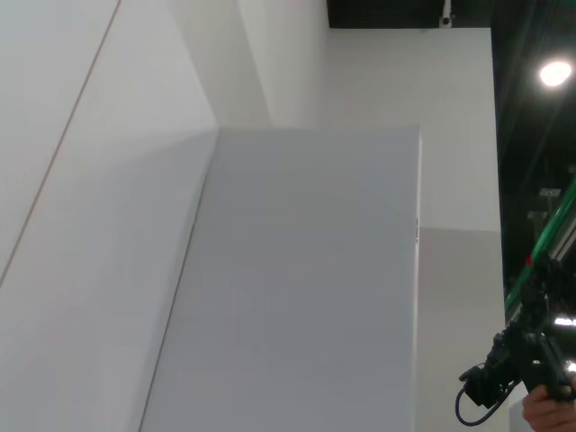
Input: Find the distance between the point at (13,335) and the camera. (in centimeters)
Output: About 52.8 centimeters
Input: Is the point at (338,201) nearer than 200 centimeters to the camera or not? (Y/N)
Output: Y
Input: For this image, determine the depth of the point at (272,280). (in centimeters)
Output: About 90.1 centimeters
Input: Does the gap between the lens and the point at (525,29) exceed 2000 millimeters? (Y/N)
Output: Y
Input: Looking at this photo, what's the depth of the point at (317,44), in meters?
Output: About 2.516 meters
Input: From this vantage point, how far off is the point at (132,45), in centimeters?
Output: About 75.1 centimeters
